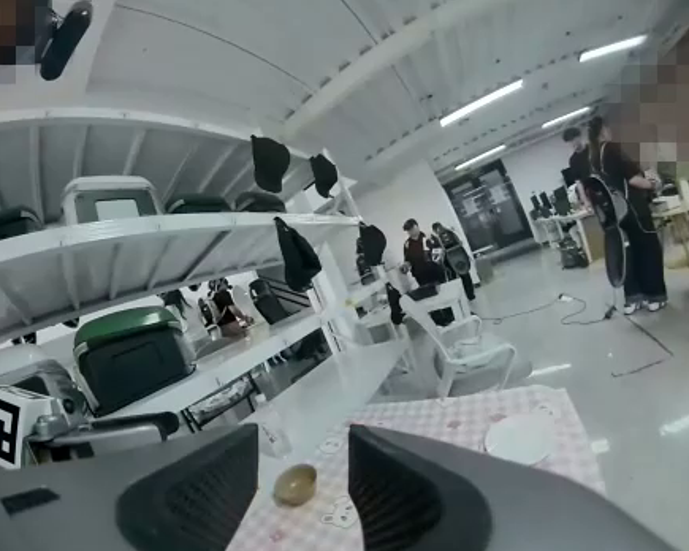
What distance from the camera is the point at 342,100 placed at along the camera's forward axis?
216.3 cm

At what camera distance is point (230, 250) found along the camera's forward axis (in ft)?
3.35

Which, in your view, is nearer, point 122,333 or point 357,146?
point 122,333

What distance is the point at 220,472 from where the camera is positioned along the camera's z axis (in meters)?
0.06

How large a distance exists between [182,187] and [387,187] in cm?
467.1

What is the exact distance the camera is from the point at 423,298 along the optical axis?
1814mm

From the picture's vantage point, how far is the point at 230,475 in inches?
2.71

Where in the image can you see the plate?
(520,440)

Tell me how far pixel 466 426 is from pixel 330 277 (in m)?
1.49

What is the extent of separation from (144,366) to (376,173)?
4587mm

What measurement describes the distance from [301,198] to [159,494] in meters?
2.01

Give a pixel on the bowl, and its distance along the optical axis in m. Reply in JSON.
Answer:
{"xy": [295, 485], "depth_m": 0.460}

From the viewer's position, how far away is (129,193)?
528 mm

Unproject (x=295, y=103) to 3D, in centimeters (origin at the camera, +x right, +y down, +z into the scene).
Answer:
(-43.2, -176.3, 217.3)

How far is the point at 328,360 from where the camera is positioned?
1.69 metres

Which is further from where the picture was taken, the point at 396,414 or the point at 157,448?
the point at 396,414

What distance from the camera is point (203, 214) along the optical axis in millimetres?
623

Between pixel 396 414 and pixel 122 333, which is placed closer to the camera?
pixel 122 333

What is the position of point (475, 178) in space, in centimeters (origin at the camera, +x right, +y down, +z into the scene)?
(290.0, -216.4, 497.4)
